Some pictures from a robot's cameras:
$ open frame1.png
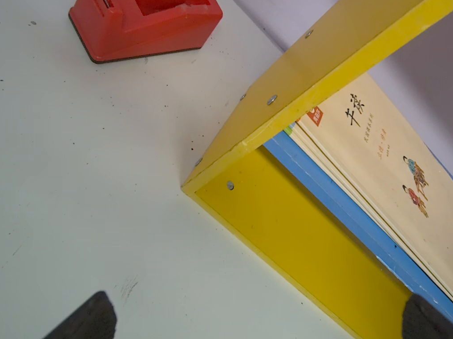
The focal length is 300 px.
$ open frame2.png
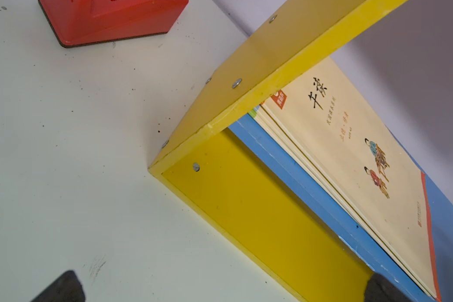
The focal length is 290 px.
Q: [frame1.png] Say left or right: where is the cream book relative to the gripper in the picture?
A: right
